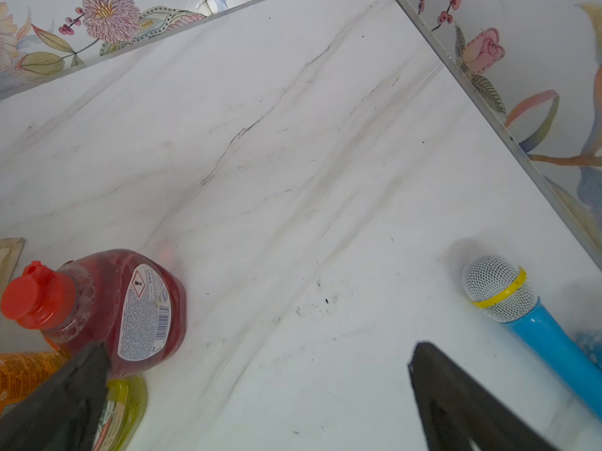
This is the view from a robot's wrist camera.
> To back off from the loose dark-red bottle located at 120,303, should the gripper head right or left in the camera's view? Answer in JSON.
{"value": "right"}
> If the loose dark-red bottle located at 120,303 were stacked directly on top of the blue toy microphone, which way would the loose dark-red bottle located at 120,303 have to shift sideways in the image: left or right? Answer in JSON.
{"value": "right"}
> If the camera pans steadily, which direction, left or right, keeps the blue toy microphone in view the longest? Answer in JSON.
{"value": "right"}
